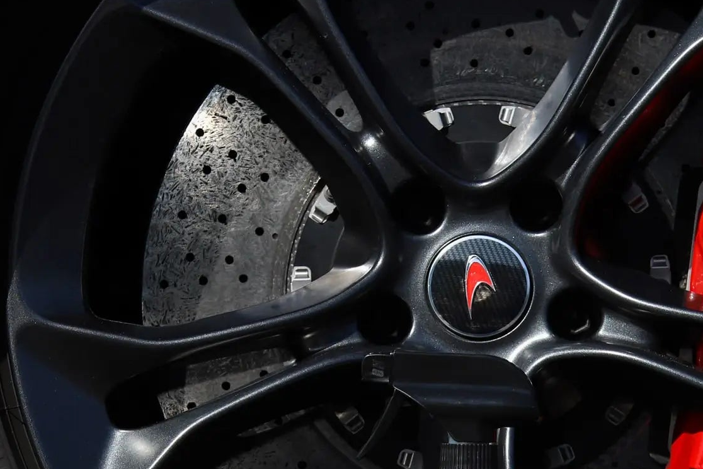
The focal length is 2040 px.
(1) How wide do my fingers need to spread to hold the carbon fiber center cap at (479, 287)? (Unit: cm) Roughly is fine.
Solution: 6 centimeters
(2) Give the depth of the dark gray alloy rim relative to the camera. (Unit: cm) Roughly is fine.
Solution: 112 centimeters
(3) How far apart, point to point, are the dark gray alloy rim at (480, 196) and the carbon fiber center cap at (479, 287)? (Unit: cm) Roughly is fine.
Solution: 5 centimeters
